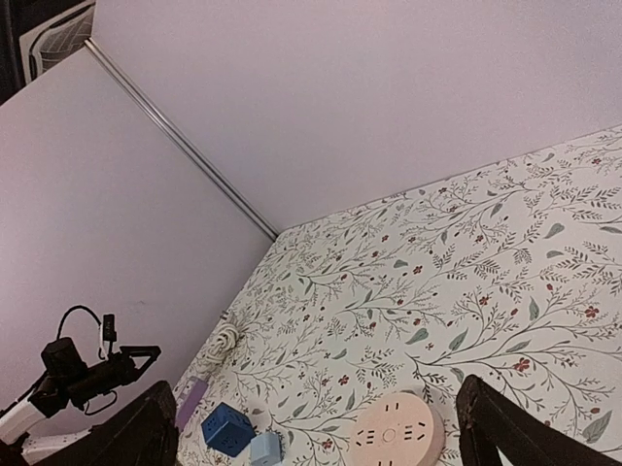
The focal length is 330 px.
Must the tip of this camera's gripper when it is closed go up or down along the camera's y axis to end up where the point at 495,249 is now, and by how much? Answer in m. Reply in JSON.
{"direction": "up", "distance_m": 0.027}

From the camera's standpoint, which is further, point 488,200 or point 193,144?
point 193,144

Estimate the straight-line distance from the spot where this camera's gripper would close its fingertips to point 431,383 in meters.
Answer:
0.298

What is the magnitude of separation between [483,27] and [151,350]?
30.68 inches

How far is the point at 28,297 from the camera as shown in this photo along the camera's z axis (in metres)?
0.624

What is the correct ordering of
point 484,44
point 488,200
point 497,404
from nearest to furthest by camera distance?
1. point 497,404
2. point 484,44
3. point 488,200

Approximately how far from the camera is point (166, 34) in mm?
668

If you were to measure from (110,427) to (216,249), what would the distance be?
3.150ft

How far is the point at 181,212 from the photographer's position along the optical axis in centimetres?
94.1

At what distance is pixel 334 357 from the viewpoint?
479 millimetres

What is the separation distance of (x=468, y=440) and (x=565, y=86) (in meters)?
0.522

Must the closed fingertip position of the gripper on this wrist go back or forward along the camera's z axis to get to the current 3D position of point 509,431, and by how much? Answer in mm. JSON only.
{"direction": "back", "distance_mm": 33}

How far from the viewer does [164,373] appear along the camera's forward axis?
0.812 metres

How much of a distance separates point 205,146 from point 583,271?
959 millimetres

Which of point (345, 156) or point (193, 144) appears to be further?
point (193, 144)

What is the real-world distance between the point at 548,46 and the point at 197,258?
97.4cm

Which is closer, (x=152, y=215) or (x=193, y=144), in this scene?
(x=152, y=215)

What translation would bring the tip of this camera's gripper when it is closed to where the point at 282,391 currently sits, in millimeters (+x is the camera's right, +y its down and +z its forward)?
(-50, 210, 406)

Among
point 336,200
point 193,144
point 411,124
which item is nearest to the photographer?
point 411,124

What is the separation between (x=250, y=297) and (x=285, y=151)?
39.5 cm

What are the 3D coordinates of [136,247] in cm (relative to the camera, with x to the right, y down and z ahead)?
(-48.9, 4.4, 83.8)

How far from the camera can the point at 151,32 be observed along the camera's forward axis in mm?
685

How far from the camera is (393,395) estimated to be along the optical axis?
32.4 centimetres

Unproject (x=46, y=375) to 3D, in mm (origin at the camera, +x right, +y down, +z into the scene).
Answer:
(-516, 279, 458)

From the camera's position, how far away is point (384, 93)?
0.553 metres

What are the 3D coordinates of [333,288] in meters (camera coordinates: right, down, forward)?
(0.041, 0.109, 0.623)

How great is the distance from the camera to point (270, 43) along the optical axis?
1.899 ft
